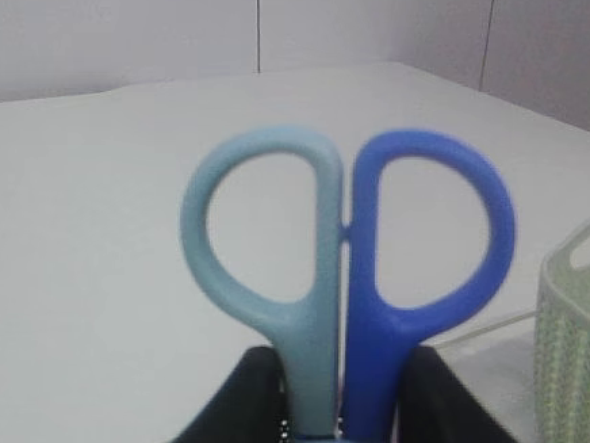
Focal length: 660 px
What's the distance to pixel (578, 328) from the camera position in inches? A rough figure will do. Reply in plain English.
Answer:
9 in from the camera.
nearer the camera? pixel (571, 95) or pixel (222, 259)
Reply in plain English.
Answer:
Pixel (222, 259) is nearer the lens.
How far into the scene is pixel (153, 27), counting from the camera in inches? A rough figure will do. Reply in plain English.
Answer:
It's roughly 32 in from the lens.
closest to cam between pixel (190, 346) and pixel (153, 49)? Reply in plain English.
Answer:
That would be pixel (190, 346).
dist pixel (222, 259) to pixel (153, 27) in inches? A rough figure will do. Reply in plain English.
Answer:
Estimated: 18 in.
quick q: pixel (306, 3) under 59 in from the cam? Answer yes or no.
Answer:
Yes.
